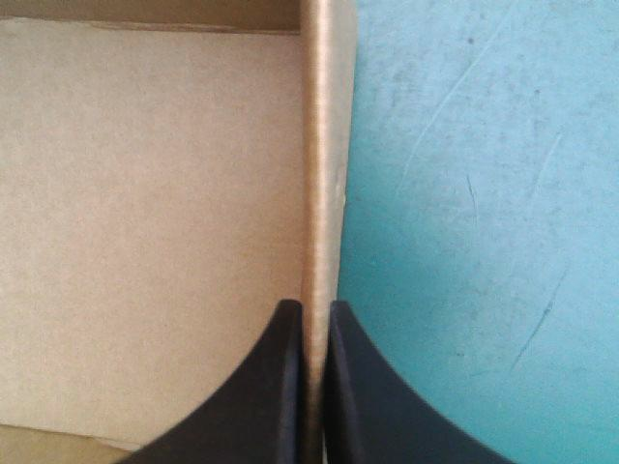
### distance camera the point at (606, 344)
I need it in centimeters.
About 18.3 cm

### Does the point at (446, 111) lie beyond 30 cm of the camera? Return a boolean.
False

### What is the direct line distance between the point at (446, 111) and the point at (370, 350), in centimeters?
About 11.8 cm

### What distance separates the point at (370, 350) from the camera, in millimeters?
About 95 mm

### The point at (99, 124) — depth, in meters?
About 0.198 m

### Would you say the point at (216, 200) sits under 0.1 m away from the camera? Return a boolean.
False

